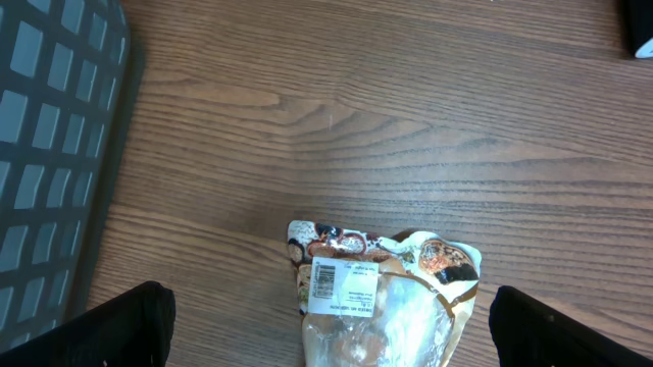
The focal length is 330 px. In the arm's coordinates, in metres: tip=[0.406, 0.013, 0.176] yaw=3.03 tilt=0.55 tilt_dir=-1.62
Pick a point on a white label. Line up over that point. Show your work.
White label: pixel (343, 279)
Where the gripper would land: (335, 248)
Error right in the image ≈ 0.005 m
Error up in the image ≈ -0.022 m
Image right, in the arm's axes = (cos(yaw), sin(yaw)) = (cos(3.03), sin(3.03)) = (-0.994, 0.111)
Image up, in the arm's axes = (-sin(yaw), cos(yaw)) = (-0.111, -0.994)
Move = error right × image right + error up × image up = 0.005 × (-0.994, 0.111) + (-0.022) × (-0.111, -0.994) = (-0.003, 0.022) m
Goal = tip + move = (0.406, 0.013) + (-0.003, 0.022) = (0.403, 0.035) m
Distance to move = √((-0.003)² + 0.022²) = 0.022 m
Lined up already (within 0.02 m)? 0.022 ≥ 0.02, so no
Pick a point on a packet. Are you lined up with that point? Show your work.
Packet: pixel (386, 290)
Where the gripper would land: (335, 248)
Error right in the image ≈ 0.038 m
Error up in the image ≈ -0.030 m
Image right, in the arm's axes = (cos(yaw), sin(yaw)) = (cos(3.03), sin(3.03)) = (-0.994, 0.111)
Image up, in the arm's axes = (-sin(yaw), cos(yaw)) = (-0.111, -0.994)
Move = error right × image right + error up × image up = 0.038 × (-0.994, 0.111) + (-0.030) × (-0.111, -0.994) = (-0.034, 0.034) m
Goal = tip + move = (0.406, 0.013) + (-0.034, 0.034) = (0.372, 0.047) m
Distance to move = √((-0.034)² + 0.034²) = 0.048 m
Lined up (within 0.02 m)? 0.048 ≥ 0.02, so no
